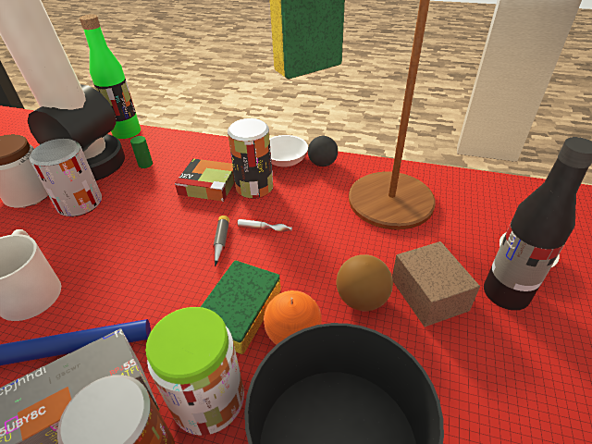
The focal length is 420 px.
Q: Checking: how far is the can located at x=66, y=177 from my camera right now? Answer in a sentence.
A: It's about 64.9 centimeters away.
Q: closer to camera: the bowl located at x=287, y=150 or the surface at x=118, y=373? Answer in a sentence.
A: The surface at x=118, y=373 is nearer.
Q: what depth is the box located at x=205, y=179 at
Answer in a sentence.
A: It's about 72.4 centimeters away.
